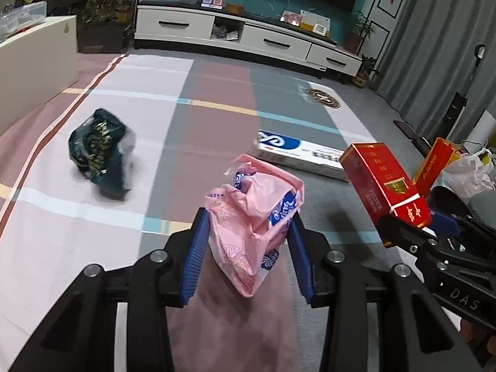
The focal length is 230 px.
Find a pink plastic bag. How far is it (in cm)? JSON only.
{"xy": [252, 212], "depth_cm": 10.9}
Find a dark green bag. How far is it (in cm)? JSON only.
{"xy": [101, 146], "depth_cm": 16.6}
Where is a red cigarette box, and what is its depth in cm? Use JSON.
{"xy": [385, 188], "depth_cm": 14.7}
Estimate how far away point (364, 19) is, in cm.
208.2
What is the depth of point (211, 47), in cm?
182.1
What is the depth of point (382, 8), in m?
2.03
